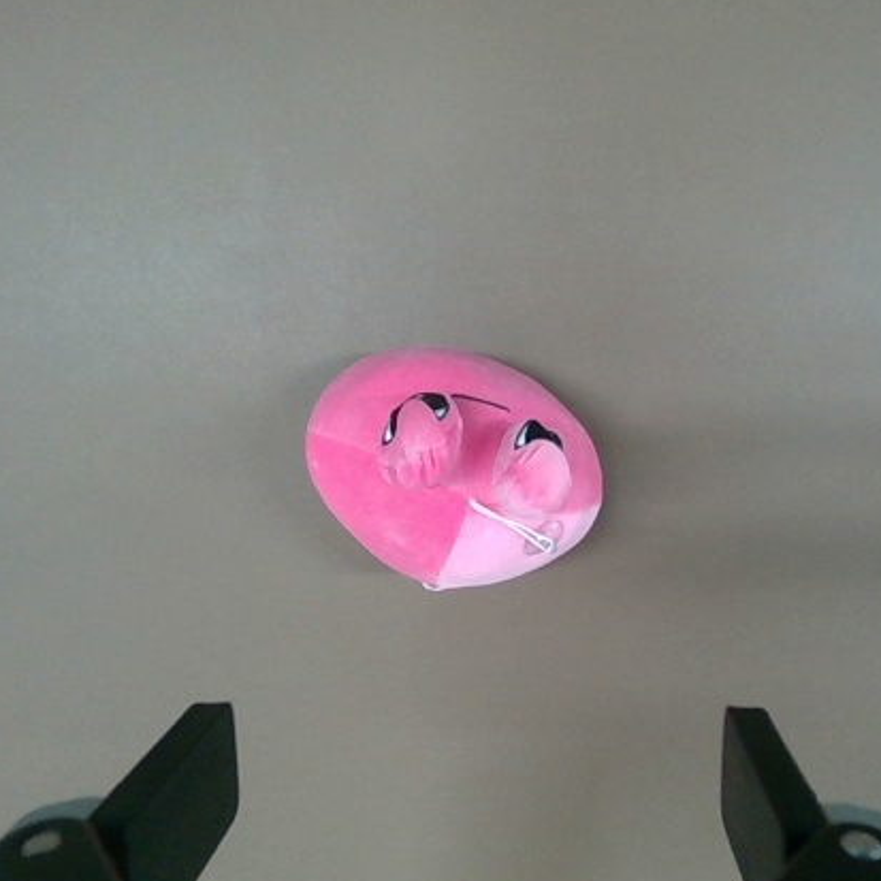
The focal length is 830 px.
Question: Tell me whether the pink toy is left or right of the end effector.
A. left B. right
Answer: A. left

Question: After going 50 cm forward, am I still short of the pink toy?
A. Yes B. No
Answer: B. No

Question: on the wrist cam picture how far up or down is the pink toy from where the fingers aim
A. 2.9 cm up B. 2.9 cm down
Answer: A. 2.9 cm up

